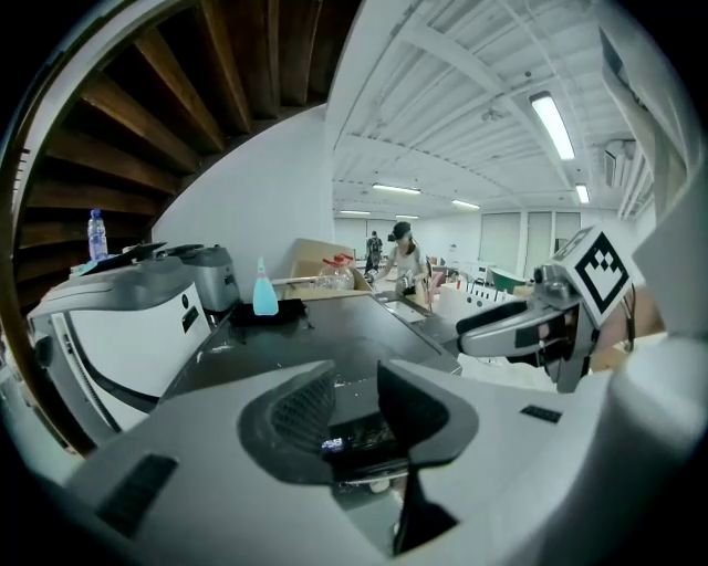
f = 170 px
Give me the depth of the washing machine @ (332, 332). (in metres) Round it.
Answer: The camera is 0.44 metres from the washing machine @ (332, 332).
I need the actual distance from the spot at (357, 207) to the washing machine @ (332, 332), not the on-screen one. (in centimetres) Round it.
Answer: It's about 582 centimetres.
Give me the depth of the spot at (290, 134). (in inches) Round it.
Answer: It's 46 inches away.
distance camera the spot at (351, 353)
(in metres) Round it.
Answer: 0.35 metres, roughly.
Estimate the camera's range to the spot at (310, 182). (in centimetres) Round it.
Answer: 138 centimetres.
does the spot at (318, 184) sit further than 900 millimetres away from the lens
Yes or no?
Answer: yes
